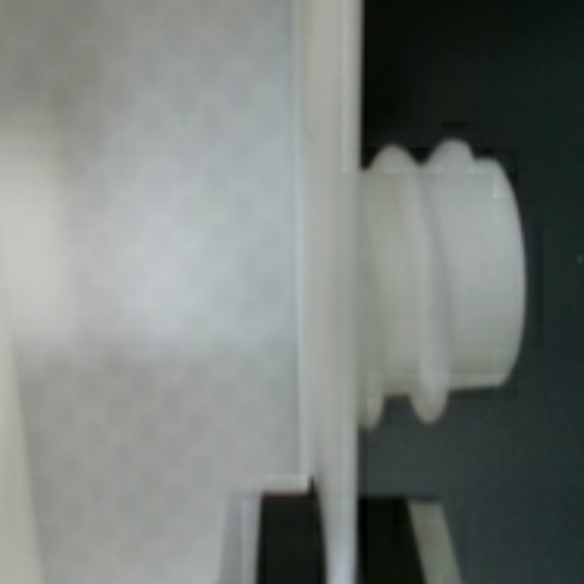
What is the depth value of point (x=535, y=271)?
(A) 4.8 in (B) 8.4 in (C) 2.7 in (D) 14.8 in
(A) 4.8 in
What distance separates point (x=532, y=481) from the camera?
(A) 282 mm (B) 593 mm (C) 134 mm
(C) 134 mm
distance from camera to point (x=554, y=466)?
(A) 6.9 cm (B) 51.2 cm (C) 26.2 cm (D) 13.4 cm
(D) 13.4 cm
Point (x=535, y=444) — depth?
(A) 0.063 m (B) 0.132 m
(B) 0.132 m
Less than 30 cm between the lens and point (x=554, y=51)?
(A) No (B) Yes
(B) Yes
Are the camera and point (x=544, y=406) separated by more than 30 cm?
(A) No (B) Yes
(A) No
